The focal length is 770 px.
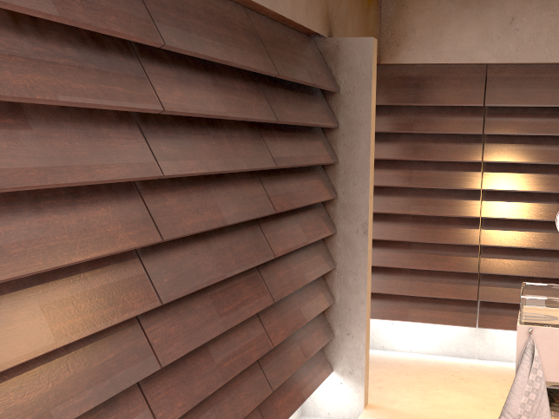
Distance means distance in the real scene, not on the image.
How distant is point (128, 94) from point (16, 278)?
2.05 feet

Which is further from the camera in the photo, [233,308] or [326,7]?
[326,7]

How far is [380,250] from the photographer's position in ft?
17.9

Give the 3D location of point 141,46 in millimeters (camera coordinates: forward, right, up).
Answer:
(2325, -414, 490)

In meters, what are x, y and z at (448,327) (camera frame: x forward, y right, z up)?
(5.45, 1.20, -0.84)

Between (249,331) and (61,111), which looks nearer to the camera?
(61,111)

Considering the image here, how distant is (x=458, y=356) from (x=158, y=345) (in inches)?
140

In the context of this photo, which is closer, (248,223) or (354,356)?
(248,223)

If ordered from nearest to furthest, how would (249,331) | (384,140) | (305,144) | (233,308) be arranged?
(233,308)
(249,331)
(305,144)
(384,140)

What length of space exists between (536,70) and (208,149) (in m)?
3.20

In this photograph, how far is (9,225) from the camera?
173cm

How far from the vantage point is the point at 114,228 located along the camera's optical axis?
2.09m

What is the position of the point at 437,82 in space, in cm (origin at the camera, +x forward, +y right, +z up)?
(524, 110, 88)

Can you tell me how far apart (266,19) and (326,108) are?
76cm

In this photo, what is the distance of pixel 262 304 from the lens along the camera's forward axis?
3126 mm

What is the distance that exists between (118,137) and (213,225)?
59cm

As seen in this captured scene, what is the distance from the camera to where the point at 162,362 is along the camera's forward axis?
2.34m

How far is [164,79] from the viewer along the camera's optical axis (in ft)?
7.74

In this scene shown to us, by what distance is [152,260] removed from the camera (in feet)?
7.78

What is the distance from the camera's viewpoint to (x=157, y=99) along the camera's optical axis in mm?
2245

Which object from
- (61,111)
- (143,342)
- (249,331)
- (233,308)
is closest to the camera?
(61,111)

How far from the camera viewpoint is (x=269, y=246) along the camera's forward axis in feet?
10.6

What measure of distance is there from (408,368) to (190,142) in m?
2.92
